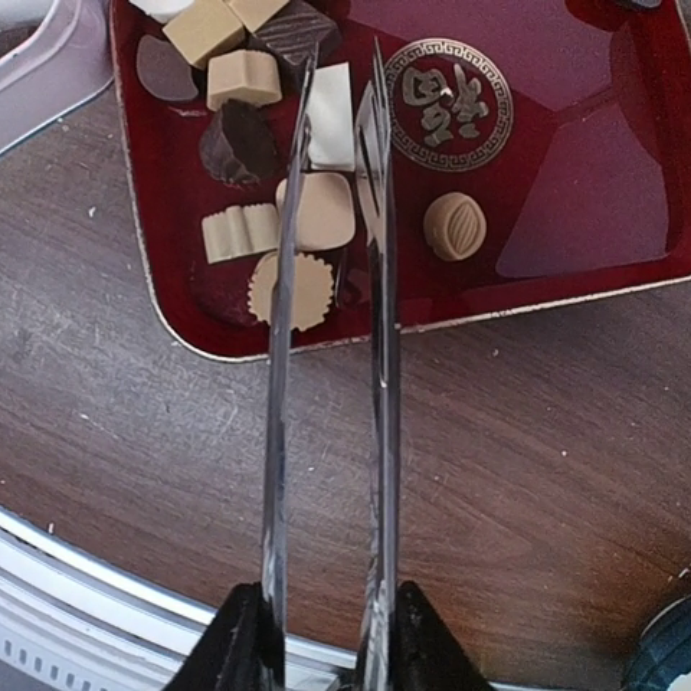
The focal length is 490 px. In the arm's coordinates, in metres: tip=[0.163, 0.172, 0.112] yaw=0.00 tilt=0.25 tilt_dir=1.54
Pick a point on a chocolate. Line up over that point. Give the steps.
Chocolate: pixel (239, 144)
Going straight down, the gripper lands at: (322, 433)
Gap right in the picture ≈ -0.025 m
Gap up in the picture ≈ 0.108 m
Picture right, in the arm's axes = (cos(yaw), sin(yaw)) = (cos(0.00), sin(0.00)) = (1.000, 0.000)
Picture up, in the arm's axes = (-sin(yaw), cos(yaw)) = (0.000, 1.000)
Move = gap right × picture right + gap up × picture up = -0.025 × (1.000, 0.000) + 0.108 × (0.000, 1.000) = (-0.025, 0.108) m
Target = tip + move = (0.163, 0.172) + (-0.025, 0.108) = (0.138, 0.280) m
Length of the move = √((-0.025)² + 0.108²) = 0.111 m
Lined up to begin with (within 0.02 m)? 0.111 ≥ 0.02, so no
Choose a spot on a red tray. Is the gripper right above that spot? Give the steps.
Red tray: pixel (588, 154)
Going straight down, the gripper lands at: (322, 433)
Gap right in the picture ≈ 0.114 m
Gap up in the picture ≈ 0.115 m
Picture right, in the arm's axes = (cos(yaw), sin(yaw)) = (cos(0.00), sin(0.00)) = (1.000, 0.000)
Picture up, in the arm's axes = (-sin(yaw), cos(yaw)) = (0.000, 1.000)
Move = gap right × picture right + gap up × picture up = 0.114 × (1.000, 0.000) + 0.115 × (0.000, 1.000) = (0.114, 0.115) m
Target = tip + move = (0.163, 0.172) + (0.114, 0.115) = (0.277, 0.287) m
Length of the move = √(0.114² + 0.115²) = 0.162 m
Lined up (within 0.02 m)? 0.162 ≥ 0.02, so no
